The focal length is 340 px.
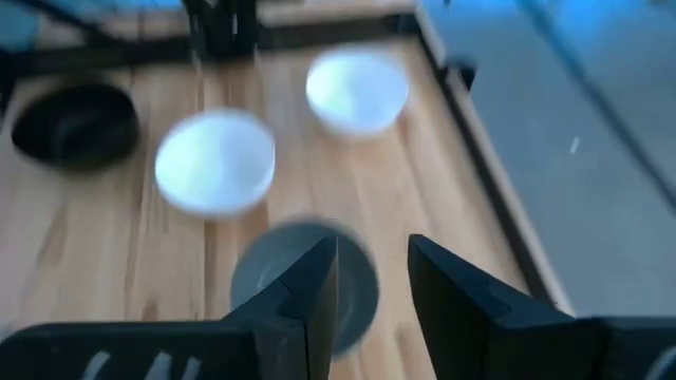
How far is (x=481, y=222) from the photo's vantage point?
0.488m

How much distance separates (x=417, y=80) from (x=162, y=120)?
446 mm

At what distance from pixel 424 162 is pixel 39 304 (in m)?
0.543

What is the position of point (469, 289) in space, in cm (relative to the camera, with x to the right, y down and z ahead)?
(2.5, 2.0, 6.8)

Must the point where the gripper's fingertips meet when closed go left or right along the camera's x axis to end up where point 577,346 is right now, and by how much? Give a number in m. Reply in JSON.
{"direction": "right", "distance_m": 0.017}

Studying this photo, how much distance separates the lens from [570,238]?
1440 millimetres

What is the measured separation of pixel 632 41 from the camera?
208.3 centimetres

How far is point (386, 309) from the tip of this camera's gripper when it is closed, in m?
0.343

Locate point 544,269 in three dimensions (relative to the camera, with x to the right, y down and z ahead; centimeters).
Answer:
(26.9, 10.5, 45.6)

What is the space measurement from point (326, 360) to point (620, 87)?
246.2cm

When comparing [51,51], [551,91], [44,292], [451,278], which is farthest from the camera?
[551,91]

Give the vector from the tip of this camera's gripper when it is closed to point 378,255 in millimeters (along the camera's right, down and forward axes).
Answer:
(36, 68, 349)

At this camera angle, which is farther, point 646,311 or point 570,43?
point 570,43

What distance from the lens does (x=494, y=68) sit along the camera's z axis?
1.930 m

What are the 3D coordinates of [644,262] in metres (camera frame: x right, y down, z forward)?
(1.242, 0.294, 1.399)

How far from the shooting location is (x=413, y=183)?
51.6 cm

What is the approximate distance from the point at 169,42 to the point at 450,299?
0.717 meters

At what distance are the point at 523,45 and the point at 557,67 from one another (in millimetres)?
233

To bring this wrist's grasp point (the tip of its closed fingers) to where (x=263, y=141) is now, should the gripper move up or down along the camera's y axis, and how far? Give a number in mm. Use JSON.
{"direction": "up", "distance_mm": 88}

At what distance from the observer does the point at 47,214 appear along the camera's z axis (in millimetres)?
470

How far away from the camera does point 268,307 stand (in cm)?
6.2

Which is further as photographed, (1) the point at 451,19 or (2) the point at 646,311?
(1) the point at 451,19

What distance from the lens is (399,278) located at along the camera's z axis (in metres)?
0.444

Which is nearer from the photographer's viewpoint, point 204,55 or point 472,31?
point 204,55

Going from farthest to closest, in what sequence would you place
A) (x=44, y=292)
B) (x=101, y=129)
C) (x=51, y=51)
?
1. (x=51, y=51)
2. (x=101, y=129)
3. (x=44, y=292)

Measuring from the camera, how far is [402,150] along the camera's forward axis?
21.47 inches

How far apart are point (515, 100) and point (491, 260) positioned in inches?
64.43
